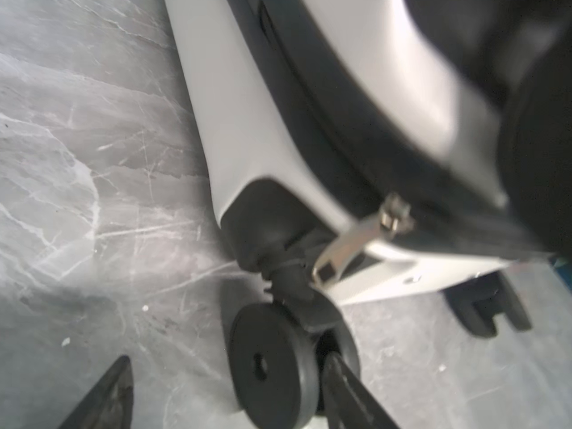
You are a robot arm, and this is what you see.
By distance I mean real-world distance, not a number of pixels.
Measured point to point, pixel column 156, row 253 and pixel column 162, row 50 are eight inches apart.
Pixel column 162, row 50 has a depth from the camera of eleven inches.
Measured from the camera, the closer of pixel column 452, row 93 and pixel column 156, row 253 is pixel column 452, row 93.
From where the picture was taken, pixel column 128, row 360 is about four inches away.
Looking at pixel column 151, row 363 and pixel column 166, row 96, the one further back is pixel column 166, row 96.
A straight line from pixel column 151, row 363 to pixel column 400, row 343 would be eight inches long.
